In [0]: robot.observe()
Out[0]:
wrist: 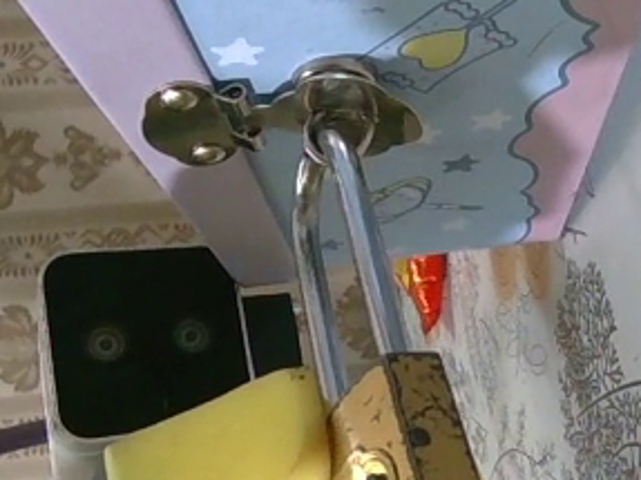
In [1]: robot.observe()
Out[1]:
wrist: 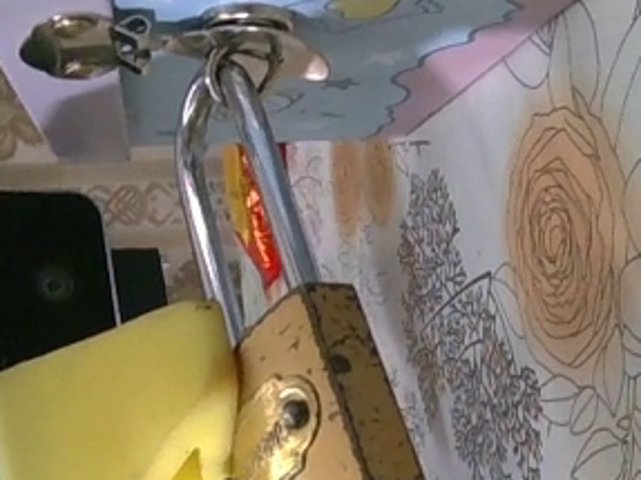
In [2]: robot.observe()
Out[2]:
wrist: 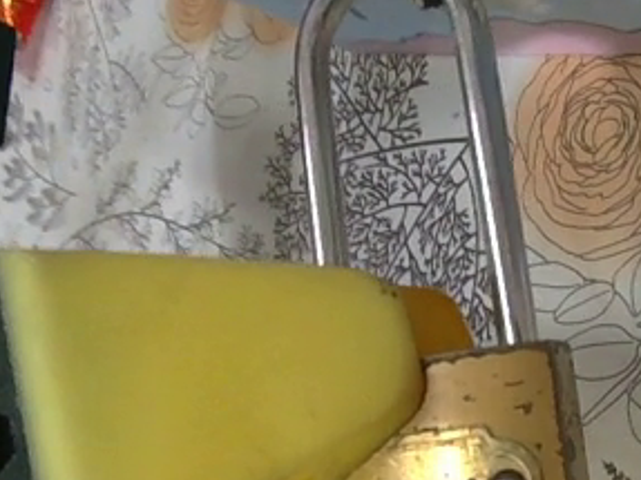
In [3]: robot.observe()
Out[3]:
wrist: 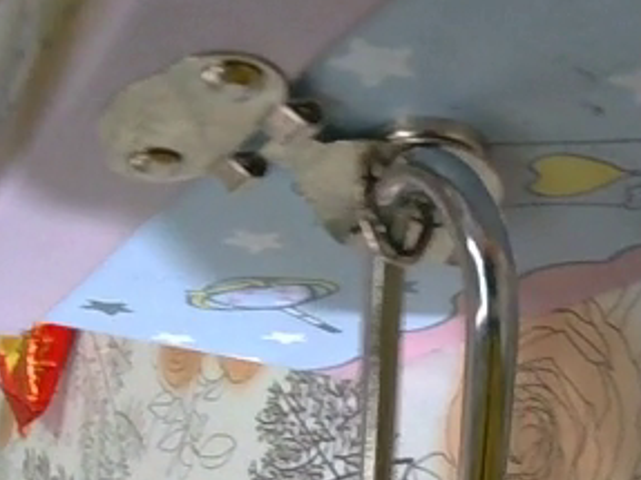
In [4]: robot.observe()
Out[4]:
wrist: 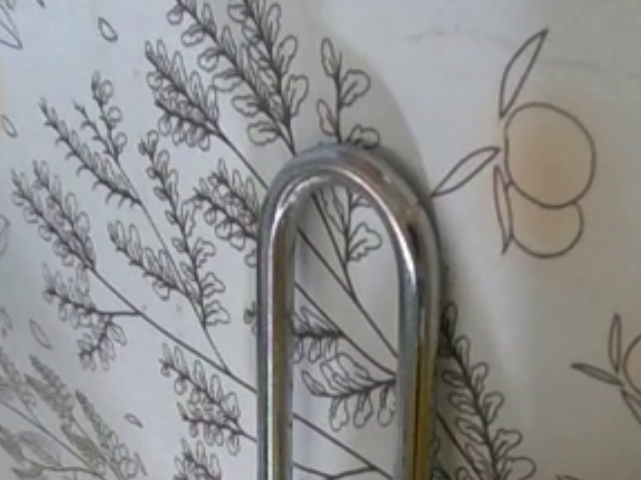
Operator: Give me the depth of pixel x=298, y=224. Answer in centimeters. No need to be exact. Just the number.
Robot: 10
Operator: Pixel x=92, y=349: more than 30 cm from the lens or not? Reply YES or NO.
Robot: NO
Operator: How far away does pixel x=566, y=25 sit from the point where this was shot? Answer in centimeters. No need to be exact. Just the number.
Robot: 7
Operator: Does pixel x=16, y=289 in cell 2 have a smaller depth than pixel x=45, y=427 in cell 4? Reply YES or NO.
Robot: YES
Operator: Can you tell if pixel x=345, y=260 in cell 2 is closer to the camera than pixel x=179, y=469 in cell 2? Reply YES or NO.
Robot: NO
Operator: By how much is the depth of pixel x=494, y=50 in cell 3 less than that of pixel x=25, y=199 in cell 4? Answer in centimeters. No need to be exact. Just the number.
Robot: 9
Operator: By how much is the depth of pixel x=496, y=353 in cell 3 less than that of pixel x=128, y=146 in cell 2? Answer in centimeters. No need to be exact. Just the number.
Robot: 19
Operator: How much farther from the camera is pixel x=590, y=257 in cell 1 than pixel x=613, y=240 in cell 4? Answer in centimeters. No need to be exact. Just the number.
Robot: 5
